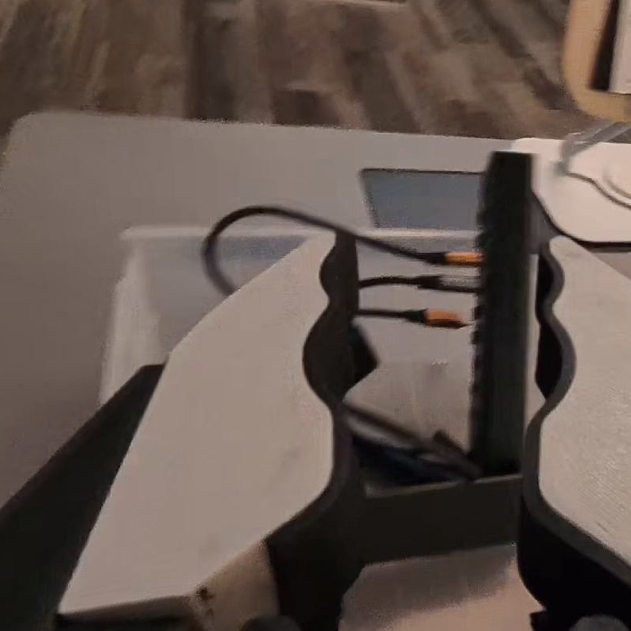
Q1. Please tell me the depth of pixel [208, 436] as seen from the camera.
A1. 8.6cm.

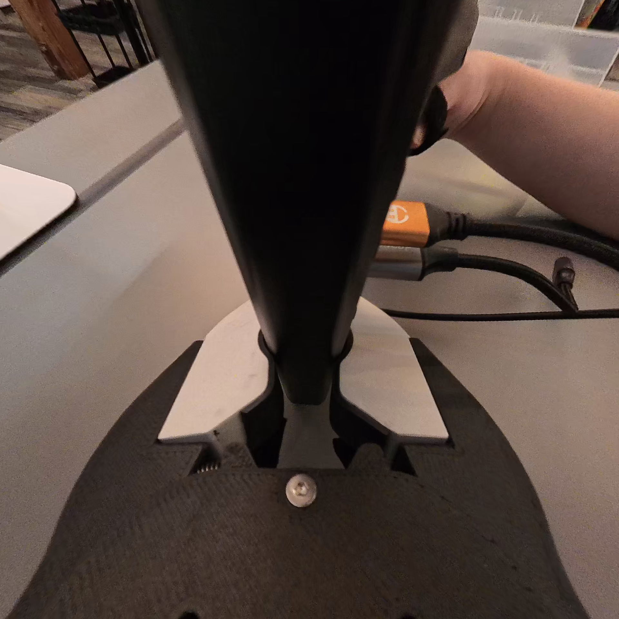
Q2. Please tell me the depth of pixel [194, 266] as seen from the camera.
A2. 21.7cm.

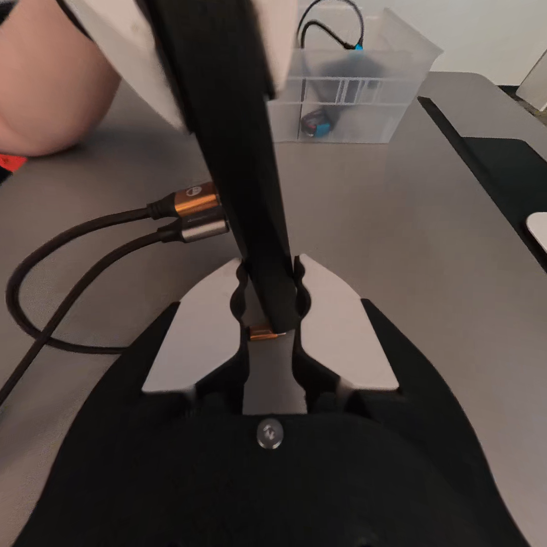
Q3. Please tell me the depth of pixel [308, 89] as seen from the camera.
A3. 27.0cm.

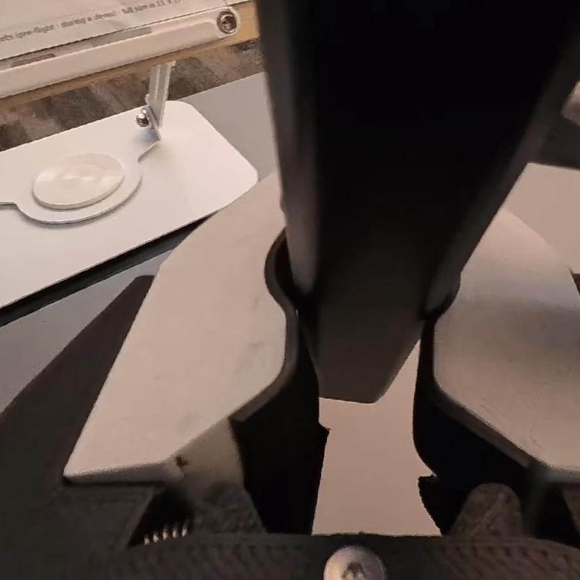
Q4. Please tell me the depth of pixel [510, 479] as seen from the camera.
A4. 6.5cm.

